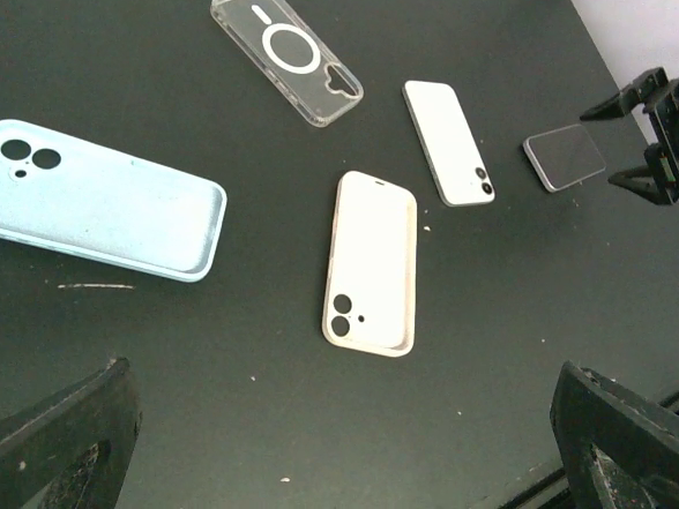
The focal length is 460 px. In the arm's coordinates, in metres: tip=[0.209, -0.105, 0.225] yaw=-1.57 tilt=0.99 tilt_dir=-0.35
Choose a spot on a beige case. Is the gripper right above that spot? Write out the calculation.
Beige case: at (372, 262)
Spot straight below the gripper: (181, 432)
Error right in the picture: about 0.130 m
Error up in the picture: about 0.133 m
Picture right, in the arm's axes = (cos(yaw), sin(yaw)) = (cos(-1.57), sin(-1.57)) = (0.001, -1.000)
Picture up, in the arm's axes = (-sin(yaw), cos(yaw)) = (1.000, 0.001)
Move = error right * picture right + error up * picture up = 0.130 * (0.001, -1.000) + 0.133 * (1.000, 0.001) = (0.133, -0.130) m
Target = tip + move = (0.209, -0.105) + (0.133, -0.130) = (0.342, -0.235) m
Distance to move = sqrt(0.133^2 + (-0.130)^2) = 0.186 m
Lined up (within 0.02 m)? 0.186 >= 0.02, so no
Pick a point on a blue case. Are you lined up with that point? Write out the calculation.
Blue case: at (94, 201)
Spot straight below the gripper: (181, 432)
Error right in the picture: about -0.078 m
Error up in the picture: about 0.136 m
Picture right, in the arm's axes = (cos(yaw), sin(yaw)) = (cos(-1.57), sin(-1.57)) = (0.001, -1.000)
Picture up, in the arm's axes = (-sin(yaw), cos(yaw)) = (1.000, 0.001)
Move = error right * picture right + error up * picture up = -0.078 * (0.001, -1.000) + 0.136 * (1.000, 0.001) = (0.136, 0.078) m
Target = tip + move = (0.209, -0.105) + (0.136, 0.078) = (0.345, -0.027) m
Distance to move = sqrt(0.136^2 + 0.078^2) = 0.157 m
Lined up (within 0.02 m)? 0.157 >= 0.02, so no
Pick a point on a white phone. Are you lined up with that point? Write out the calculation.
White phone: at (447, 141)
Spot straight below the gripper: (181, 432)
Error right in the picture: about 0.220 m
Error up in the picture: about 0.285 m
Picture right, in the arm's axes = (cos(yaw), sin(yaw)) = (cos(-1.57), sin(-1.57)) = (0.001, -1.000)
Picture up, in the arm's axes = (-sin(yaw), cos(yaw)) = (1.000, 0.001)
Move = error right * picture right + error up * picture up = 0.220 * (0.001, -1.000) + 0.285 * (1.000, 0.001) = (0.285, -0.220) m
Target = tip + move = (0.209, -0.105) + (0.285, -0.220) = (0.494, -0.325) m
Distance to move = sqrt(0.285^2 + (-0.220)^2) = 0.360 m
Lined up (within 0.02 m)? 0.360 >= 0.02, so no
